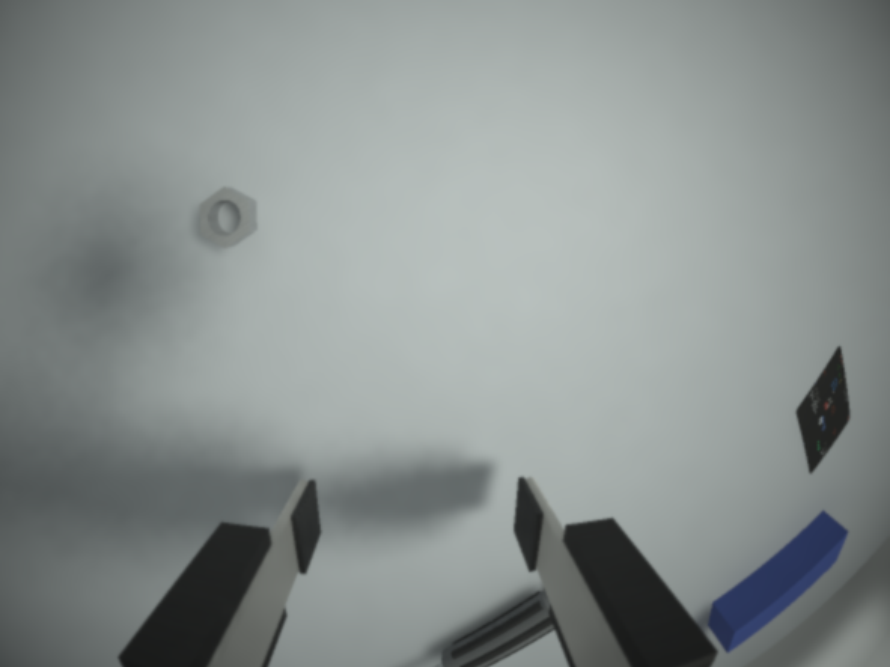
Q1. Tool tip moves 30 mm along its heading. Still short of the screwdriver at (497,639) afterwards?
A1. no

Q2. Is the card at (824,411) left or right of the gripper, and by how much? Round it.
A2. 26 cm right

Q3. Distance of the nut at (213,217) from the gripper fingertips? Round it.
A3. 12 cm

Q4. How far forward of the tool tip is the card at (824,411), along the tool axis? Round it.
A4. 4 cm

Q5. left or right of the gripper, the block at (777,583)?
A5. right

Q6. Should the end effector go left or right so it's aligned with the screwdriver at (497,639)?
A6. right

